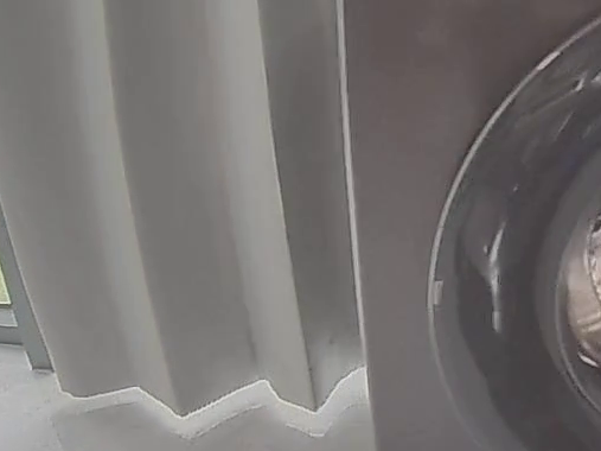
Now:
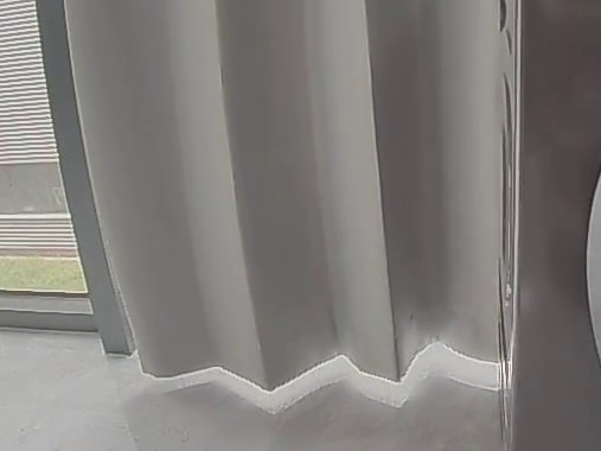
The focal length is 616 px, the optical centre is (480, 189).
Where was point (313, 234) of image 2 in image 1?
[223, 253]
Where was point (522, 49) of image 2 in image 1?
[348, 60]
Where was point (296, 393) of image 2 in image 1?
[212, 419]
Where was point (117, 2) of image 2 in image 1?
[18, 9]
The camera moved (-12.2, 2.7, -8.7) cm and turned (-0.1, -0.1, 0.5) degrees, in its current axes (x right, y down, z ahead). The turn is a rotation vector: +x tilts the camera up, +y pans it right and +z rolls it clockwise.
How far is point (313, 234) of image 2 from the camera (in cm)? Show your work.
Match in image 1: (223, 253)
Lens distortion: too large to triangulate
Estimated depth ≈ 101.4 cm
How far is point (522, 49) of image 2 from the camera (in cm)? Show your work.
Match in image 1: (348, 60)
Lens distortion: small
Without the rotation = (348, 60) rotated by (0.1, 0.1, -0.5) degrees = (348, 60)
Parallax in x = 348 - 522 = -174 px
Pixels from centre = 348 - 480 = -132 px
Depth = (focal length · move right - pixels from centre · move ahead) / parallax = (616 · (-12.2) - (-132) · (-8.7)) / (-174) = (-7515.2 - 1148.4) / (-174) = -8663.6 / (-174) = 49.8 cm
